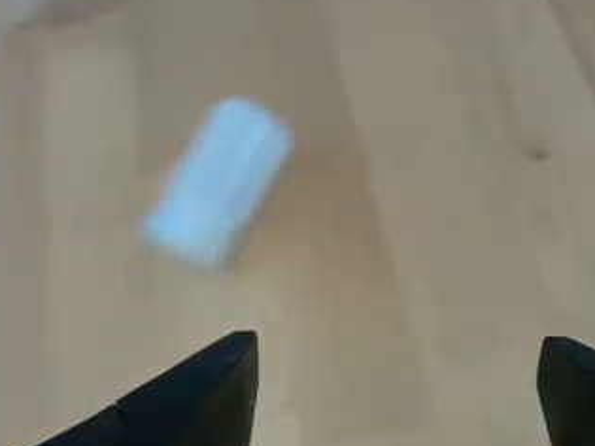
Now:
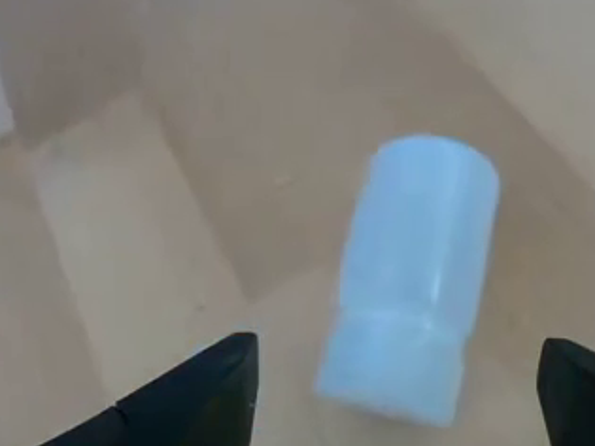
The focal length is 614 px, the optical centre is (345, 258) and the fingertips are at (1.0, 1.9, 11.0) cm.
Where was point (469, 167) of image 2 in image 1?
[264, 136]
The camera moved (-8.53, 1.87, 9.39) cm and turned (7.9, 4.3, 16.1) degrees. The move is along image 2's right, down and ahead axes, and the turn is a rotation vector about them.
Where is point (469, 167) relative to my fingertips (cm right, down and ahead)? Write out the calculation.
Same point in image 1: (264, 136)
Lens distortion: small
With the camera's turn undone = (264, 136) rotated by (-7.9, -4.3, -16.1) degrees = (200, 254)
Shift in x = 200 - 469 = -269 px
Pixels from centre = 200 - 345 = -145 px
Depth = (focal length × move right - pixels from centre × move ahead) / shift = (614 × (-8.53) - (-145) × 9.39) / (-269) = (-5237.42 - (-1361.55)) / (-269) = -3875.87 / (-269) = 14.4 cm
Right of the camera = (x - centre x) × depth / focal length = (469 - 345) × 14.4 / 614 = 2.9 cm
Down from the camera = (y - centre y) × depth / focal length = (167 - 258) × 14.4 / 614 = -2.1 cm
From the fingertips = (right, down, depth) - fingertips = (2.9, -2.1, 14.4) - (1.0, 1.9, 11.0) = (1.9, -4.0, 3.4) cm
Between the fingers? no
